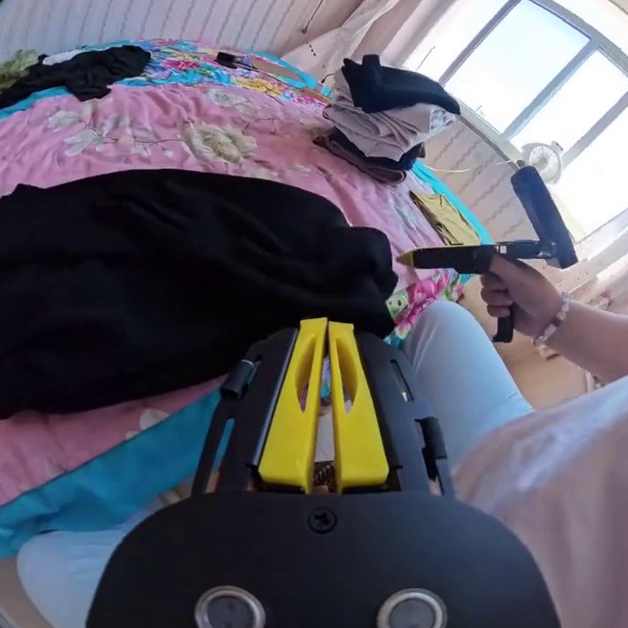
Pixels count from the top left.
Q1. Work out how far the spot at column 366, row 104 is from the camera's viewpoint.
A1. Estimated at 50.6 cm.

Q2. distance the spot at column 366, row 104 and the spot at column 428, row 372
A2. Somewhere around 64.2 cm.

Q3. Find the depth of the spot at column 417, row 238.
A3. The spot at column 417, row 238 sits about 59.0 cm away.

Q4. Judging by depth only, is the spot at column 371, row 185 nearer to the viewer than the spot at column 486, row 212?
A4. Yes.

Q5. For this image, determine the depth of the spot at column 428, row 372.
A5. Depth: 43.0 cm.

